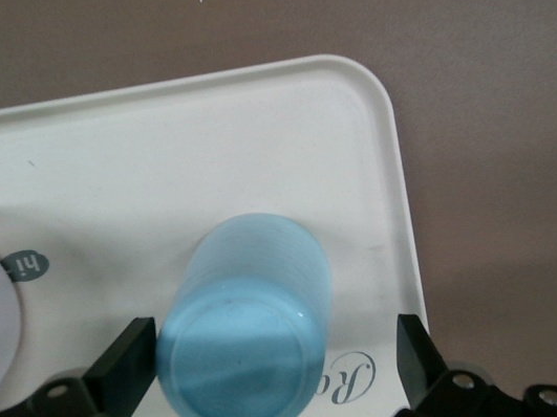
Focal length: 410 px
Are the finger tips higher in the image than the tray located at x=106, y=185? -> no
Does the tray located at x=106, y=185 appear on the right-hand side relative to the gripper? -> no
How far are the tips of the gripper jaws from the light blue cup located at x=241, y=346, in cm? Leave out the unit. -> 3.8
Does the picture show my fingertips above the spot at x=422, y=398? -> yes
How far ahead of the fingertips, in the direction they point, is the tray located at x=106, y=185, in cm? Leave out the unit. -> 4.8
